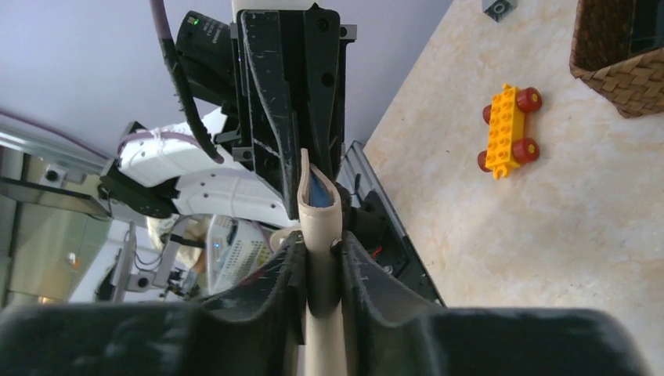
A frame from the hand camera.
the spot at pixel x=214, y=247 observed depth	115.9 cm
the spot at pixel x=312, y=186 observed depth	13.8 cm
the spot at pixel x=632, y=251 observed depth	26.2 cm
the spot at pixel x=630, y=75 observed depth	24.5 cm
